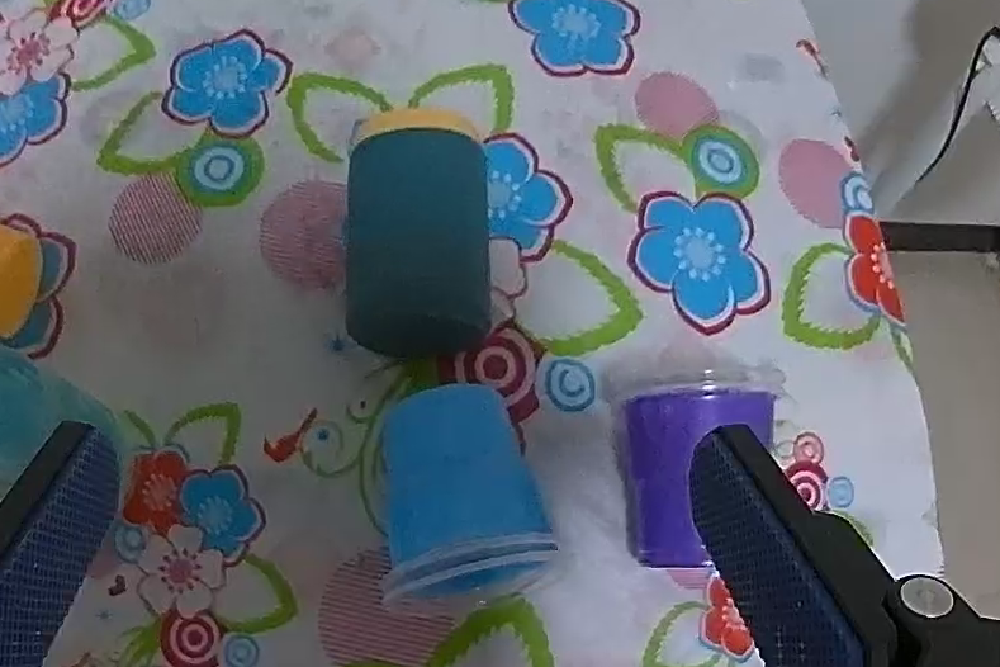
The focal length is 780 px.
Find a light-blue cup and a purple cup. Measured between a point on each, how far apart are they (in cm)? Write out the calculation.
Light-blue cup: at (467, 495), depth ≈ 27.4 cm
Purple cup: at (662, 473), depth ≈ 29.3 cm
Gap across the image ≈ 8.2 cm
Depth gap = 29.3 - 27.4 = 1.9 cm
Straight-line distance = √(gap across the image² + depth gap²) = √(8.2² + 1.9²) = 8.4 cm
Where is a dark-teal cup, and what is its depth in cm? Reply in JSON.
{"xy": [418, 241], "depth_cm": 34.1}
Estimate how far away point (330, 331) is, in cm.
37.4
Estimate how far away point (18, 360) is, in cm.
27.8
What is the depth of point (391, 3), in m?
0.492
